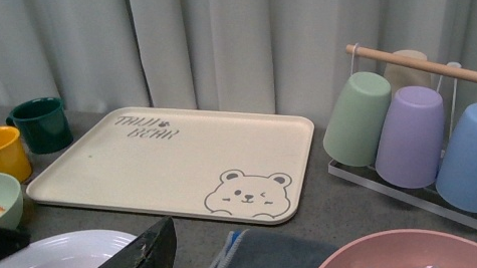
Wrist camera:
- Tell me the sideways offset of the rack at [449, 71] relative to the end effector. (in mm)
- Right: 177 mm
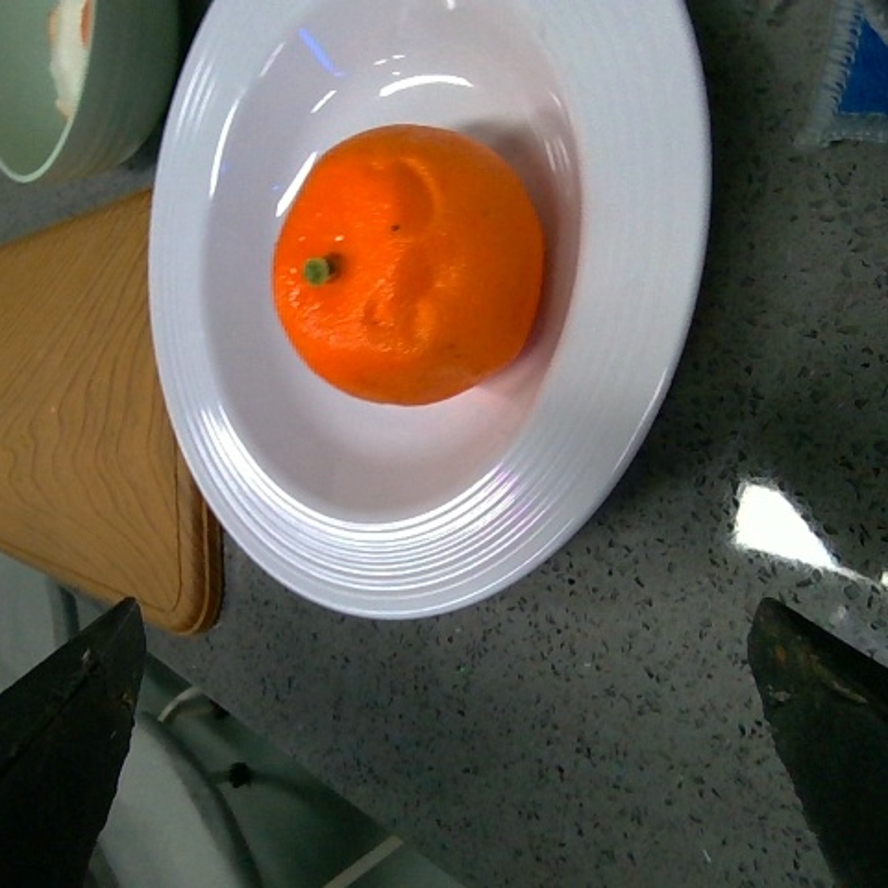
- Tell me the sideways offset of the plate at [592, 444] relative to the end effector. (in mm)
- Right: 43 mm
